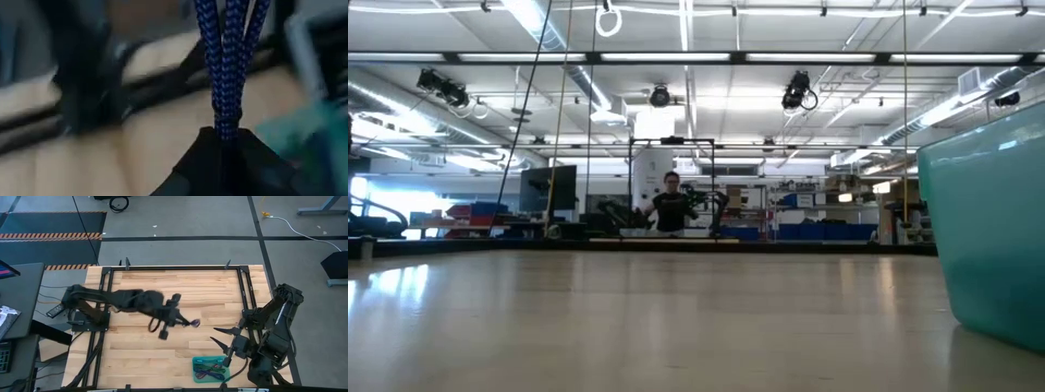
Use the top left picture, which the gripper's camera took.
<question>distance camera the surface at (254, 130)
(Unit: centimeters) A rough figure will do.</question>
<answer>roughly 53 centimeters</answer>
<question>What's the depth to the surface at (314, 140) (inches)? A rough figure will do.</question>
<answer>roughly 18 inches</answer>
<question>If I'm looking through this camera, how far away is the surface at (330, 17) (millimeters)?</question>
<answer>roughly 684 millimeters</answer>
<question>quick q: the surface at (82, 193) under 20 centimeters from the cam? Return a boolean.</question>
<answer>false</answer>
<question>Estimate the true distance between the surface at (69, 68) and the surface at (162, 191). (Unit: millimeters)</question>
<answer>roughly 488 millimeters</answer>
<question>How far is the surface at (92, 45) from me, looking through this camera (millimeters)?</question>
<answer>roughly 527 millimeters</answer>
